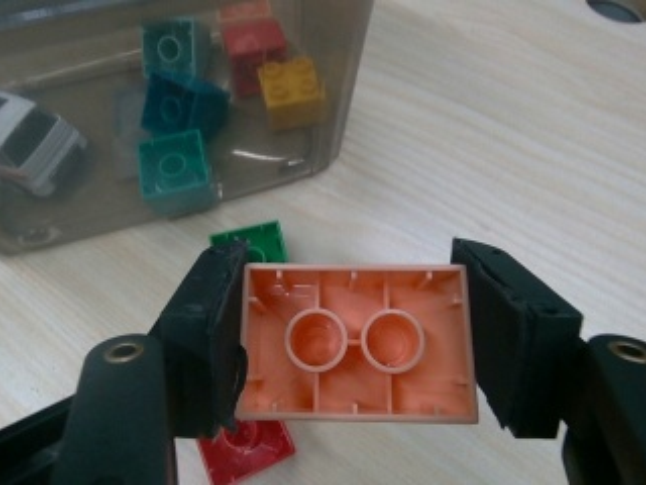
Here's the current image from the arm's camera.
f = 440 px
Which one is closer to the lens, the red brick located at (245, 447) or the toy police car located at (15, 126), in this image? Answer in a sentence.
I'd say the toy police car.
From this photo, how wide is the orange brick located at (354, 344)? Tell me briefly.
Close to 29mm.
Kindly provide the distance between the red brick located at (245, 447) and the toy police car located at (15, 126). Tell me briefly.
About 135mm apart.
